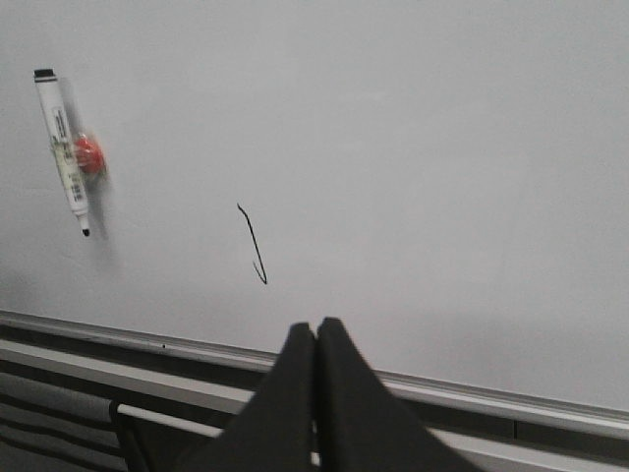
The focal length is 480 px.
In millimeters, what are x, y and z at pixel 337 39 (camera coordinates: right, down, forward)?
(12, -113, 294)

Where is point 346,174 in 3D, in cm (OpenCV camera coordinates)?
(1.9, -3.4, 32.2)

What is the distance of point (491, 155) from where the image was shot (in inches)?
11.03

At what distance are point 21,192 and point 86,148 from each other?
4.96 inches

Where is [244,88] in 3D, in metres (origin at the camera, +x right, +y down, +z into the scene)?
(-0.051, -0.093, 0.330)

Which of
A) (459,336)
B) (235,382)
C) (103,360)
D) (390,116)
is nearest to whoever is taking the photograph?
(390,116)

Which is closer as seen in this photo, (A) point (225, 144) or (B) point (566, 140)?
(B) point (566, 140)

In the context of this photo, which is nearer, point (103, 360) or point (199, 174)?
point (199, 174)

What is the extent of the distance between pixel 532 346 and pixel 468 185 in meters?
0.11

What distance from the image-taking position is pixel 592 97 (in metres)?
0.25

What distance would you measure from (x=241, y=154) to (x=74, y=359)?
1.150ft

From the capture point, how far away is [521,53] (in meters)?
0.26

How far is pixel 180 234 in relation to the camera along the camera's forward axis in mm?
395

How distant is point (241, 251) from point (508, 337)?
7.92 inches

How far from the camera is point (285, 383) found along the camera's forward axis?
8.4 cm

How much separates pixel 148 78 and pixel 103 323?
0.840 feet

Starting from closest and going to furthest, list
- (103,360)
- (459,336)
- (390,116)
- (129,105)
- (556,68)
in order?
(556,68) → (390,116) → (459,336) → (129,105) → (103,360)

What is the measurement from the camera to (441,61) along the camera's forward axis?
0.27 m

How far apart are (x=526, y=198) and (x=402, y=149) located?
77mm

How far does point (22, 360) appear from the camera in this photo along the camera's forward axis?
58.3cm

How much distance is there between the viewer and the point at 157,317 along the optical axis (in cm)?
44.3

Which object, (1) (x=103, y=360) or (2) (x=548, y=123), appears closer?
(2) (x=548, y=123)

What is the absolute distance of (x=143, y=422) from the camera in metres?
0.54
